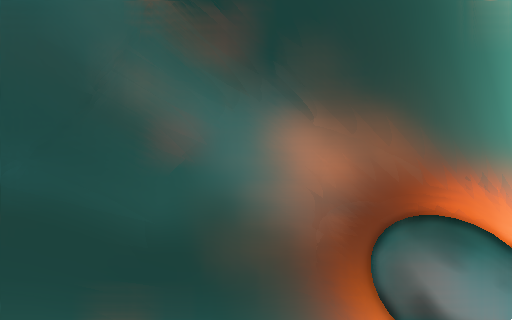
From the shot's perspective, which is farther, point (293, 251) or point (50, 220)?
point (293, 251)

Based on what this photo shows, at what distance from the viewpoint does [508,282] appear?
6.8cm

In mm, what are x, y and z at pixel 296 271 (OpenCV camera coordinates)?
(13, 37, 65)

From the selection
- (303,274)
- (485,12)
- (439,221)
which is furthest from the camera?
(439,221)

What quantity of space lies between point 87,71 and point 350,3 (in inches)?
2.06

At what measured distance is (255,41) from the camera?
4.6 cm

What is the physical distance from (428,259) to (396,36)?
99 millimetres

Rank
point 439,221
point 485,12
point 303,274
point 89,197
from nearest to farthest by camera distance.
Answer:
point 485,12 < point 89,197 < point 303,274 < point 439,221

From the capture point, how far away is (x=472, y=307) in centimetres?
7.1

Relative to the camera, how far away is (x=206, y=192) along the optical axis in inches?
2.19

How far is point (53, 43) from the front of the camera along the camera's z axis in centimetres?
3.7

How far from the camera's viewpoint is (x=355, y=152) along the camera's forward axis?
70 mm

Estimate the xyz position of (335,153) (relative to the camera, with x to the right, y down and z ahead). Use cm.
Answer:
(2.9, -0.2, 7.1)

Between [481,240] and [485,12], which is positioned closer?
[485,12]

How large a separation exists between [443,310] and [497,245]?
3.2cm

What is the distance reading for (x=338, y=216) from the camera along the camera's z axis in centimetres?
8.9

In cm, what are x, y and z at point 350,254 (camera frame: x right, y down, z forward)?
(4.6, 4.6, 9.4)

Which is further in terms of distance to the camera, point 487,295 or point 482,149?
point 487,295

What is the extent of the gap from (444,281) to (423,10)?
0.338 feet

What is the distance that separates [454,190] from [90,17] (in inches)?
4.43

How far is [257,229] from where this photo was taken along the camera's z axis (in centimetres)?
6.3

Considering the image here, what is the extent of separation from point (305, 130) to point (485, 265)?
0.09 metres

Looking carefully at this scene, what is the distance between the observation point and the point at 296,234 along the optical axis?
74 mm
